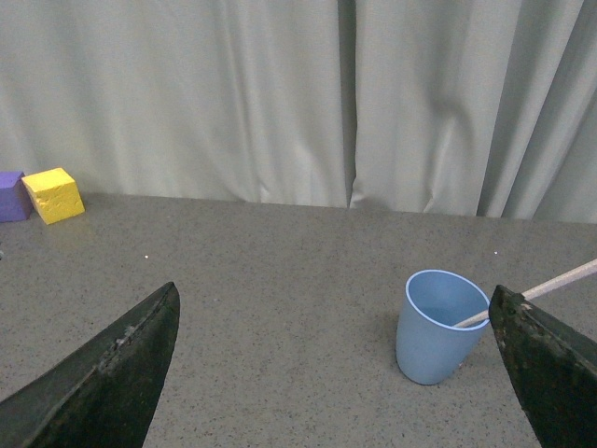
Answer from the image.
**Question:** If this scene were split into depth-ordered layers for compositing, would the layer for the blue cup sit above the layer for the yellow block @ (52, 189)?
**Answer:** yes

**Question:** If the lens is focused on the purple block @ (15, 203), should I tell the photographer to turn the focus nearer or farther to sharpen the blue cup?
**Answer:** nearer

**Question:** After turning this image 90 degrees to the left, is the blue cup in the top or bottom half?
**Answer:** top

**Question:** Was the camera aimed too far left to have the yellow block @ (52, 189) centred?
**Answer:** no

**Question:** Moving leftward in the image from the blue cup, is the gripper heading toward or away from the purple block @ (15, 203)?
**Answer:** toward

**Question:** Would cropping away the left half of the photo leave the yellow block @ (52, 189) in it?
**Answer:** no

